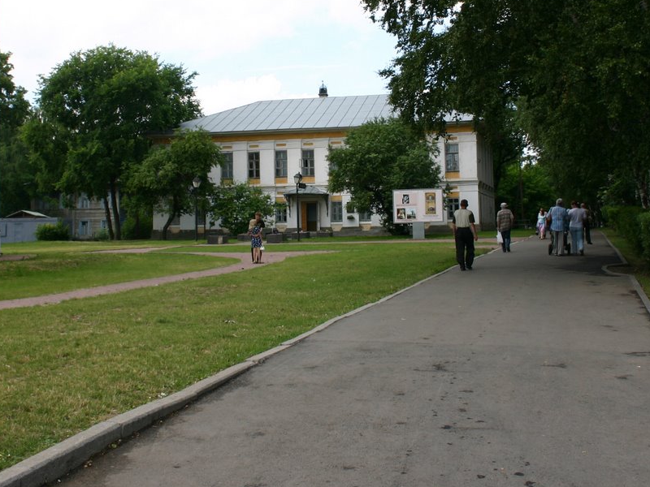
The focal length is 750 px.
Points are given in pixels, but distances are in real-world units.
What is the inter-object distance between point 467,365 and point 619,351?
204 cm

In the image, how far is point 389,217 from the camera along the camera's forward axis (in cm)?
5182

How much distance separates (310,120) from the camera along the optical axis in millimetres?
63097

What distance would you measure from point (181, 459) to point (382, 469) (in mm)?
1356

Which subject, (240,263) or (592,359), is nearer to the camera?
(592,359)

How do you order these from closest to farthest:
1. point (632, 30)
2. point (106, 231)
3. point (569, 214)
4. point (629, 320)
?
point (629, 320), point (632, 30), point (569, 214), point (106, 231)

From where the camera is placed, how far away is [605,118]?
17147 mm

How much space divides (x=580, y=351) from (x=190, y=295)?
7891 millimetres

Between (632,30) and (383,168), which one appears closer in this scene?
(632,30)

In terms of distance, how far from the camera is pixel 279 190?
6261 cm

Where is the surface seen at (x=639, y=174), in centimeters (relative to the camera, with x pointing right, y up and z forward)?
(849, 189, 2060)

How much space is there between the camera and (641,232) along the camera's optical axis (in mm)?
18100

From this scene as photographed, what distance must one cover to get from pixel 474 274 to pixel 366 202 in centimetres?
3191

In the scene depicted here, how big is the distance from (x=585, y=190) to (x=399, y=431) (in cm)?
4861

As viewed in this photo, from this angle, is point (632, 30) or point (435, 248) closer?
point (632, 30)

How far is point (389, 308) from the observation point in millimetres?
12339

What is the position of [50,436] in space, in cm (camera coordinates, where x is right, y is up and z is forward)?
(-191, -135, 514)

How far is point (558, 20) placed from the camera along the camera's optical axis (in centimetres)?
1702

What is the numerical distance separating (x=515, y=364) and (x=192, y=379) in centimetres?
339

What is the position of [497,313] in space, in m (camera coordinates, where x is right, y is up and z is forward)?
(2.68, -1.09, 11.74)

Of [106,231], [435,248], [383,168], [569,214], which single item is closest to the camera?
[569,214]

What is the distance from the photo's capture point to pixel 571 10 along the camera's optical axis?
16919mm

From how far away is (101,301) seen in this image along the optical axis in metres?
13.4
